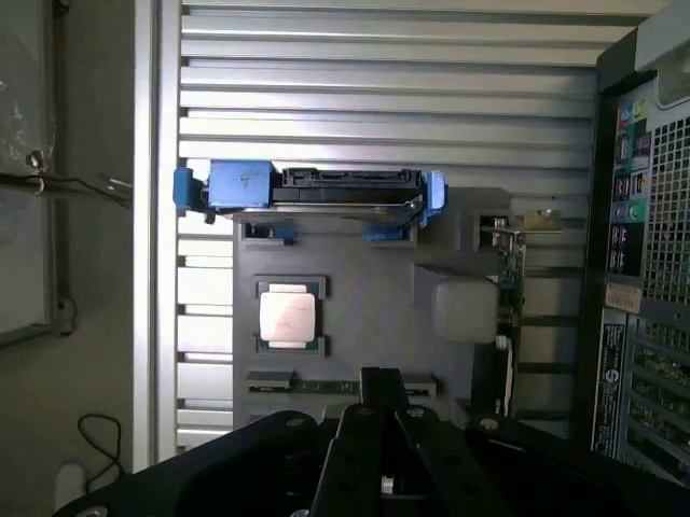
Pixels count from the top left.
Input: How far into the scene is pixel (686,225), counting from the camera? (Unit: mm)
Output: 243 millimeters
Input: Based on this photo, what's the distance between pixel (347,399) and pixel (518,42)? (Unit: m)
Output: 0.313 meters
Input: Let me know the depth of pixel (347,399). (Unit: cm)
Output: 33.7 centimeters
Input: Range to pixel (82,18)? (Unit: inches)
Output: 46.7 inches
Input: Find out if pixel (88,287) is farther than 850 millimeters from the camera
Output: yes
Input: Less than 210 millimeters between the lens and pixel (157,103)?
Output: no
